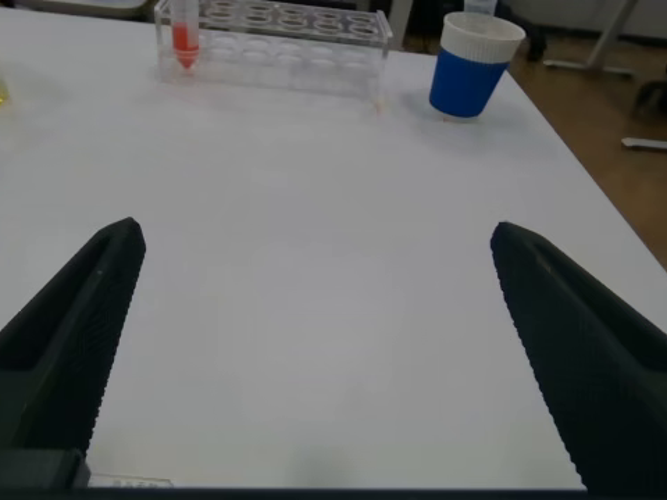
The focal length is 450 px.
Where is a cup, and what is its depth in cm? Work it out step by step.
Position in the image: (480, 36)
Edges: (438, 59), (502, 72)
Size in the image = √((502 − 438)² + (72 − 59)²) = 65 px
Physical size ≈ 6.3 cm
Depth = focal length × physical size ÷ size in the image = 450 × 6.3 ÷ 65 = 43.6 cm
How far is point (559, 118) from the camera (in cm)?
221.3
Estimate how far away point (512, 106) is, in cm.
52.7
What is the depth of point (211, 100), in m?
0.47
